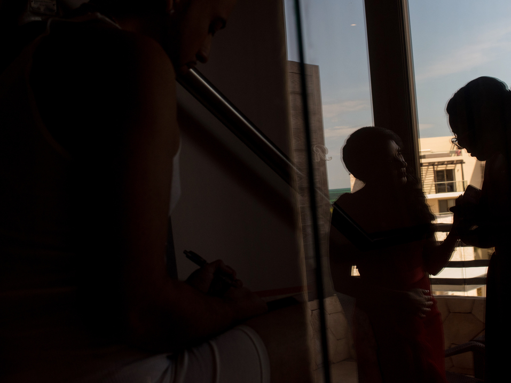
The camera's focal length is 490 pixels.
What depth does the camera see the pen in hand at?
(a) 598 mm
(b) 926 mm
b

